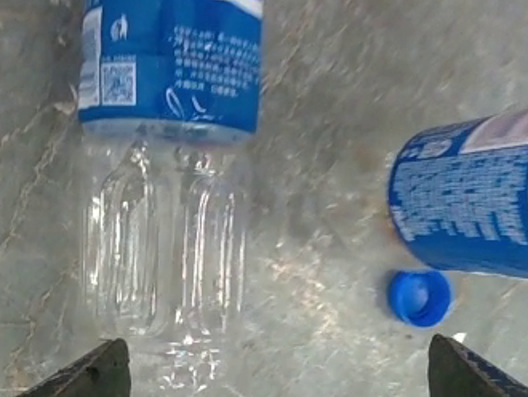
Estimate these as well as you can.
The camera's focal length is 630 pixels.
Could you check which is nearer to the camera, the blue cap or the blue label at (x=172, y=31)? The blue label
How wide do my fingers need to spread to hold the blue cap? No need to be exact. 3 cm
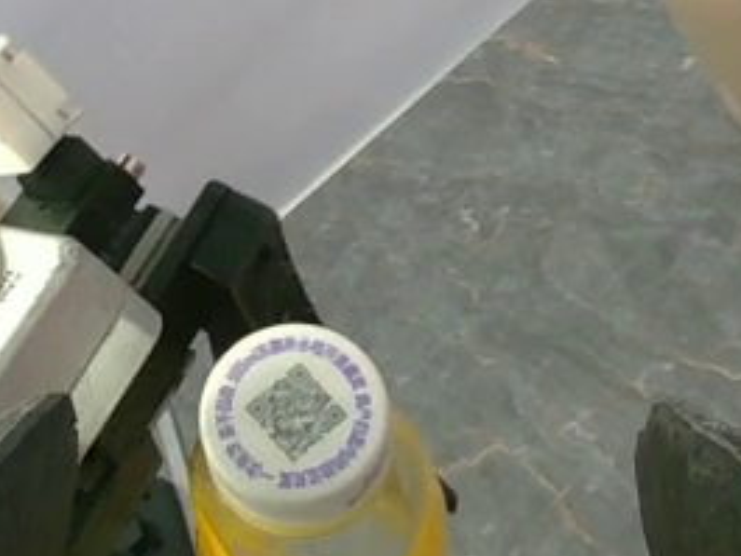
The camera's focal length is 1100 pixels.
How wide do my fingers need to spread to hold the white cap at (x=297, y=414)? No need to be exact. 3 cm
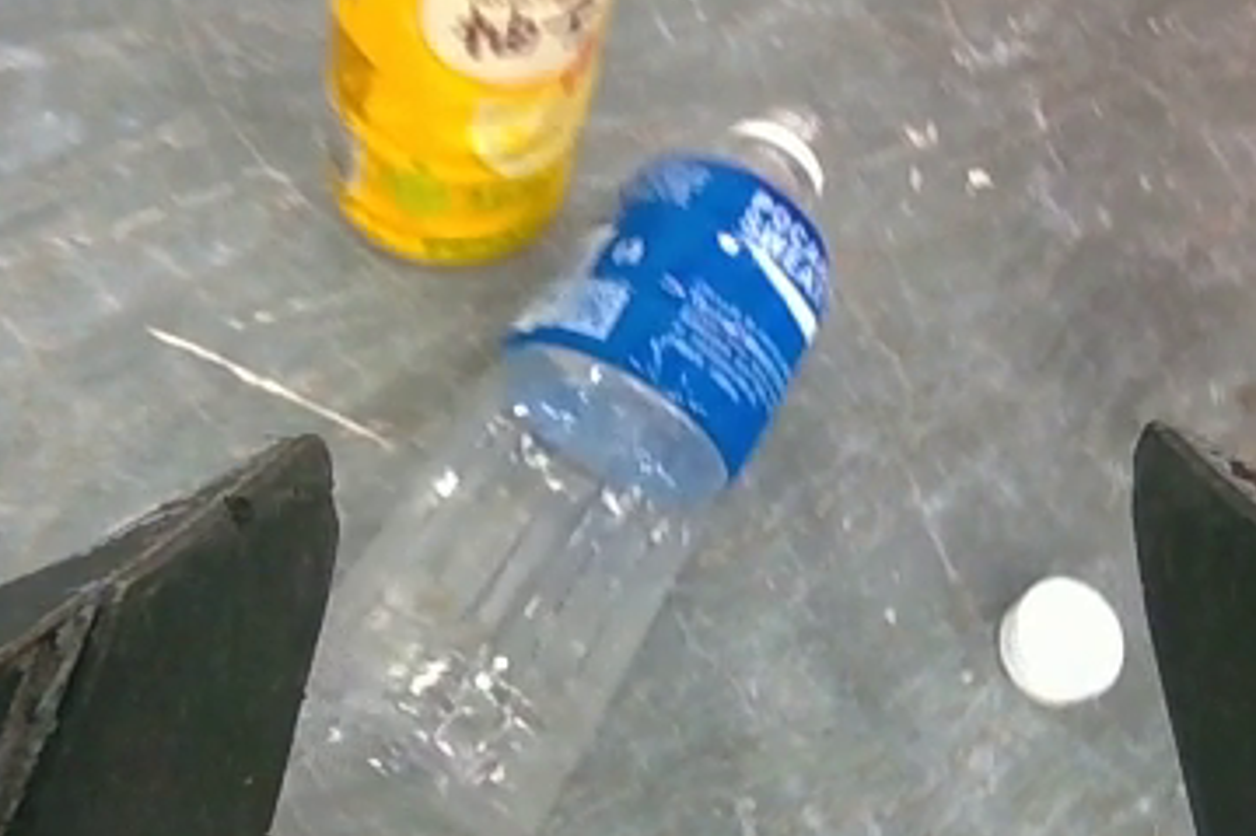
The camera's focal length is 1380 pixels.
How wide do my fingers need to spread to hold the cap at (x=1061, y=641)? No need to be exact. 3 cm
